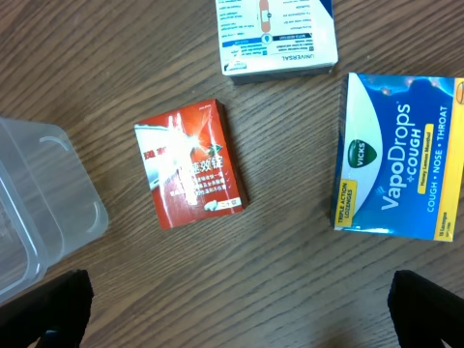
What does the red cardboard box at 194,184 measure across? I need it in cm. No need to be exact.
7
How far is the red cardboard box at 194,184 from where the picture was taken? I need it in cm. No need to be exact.
24
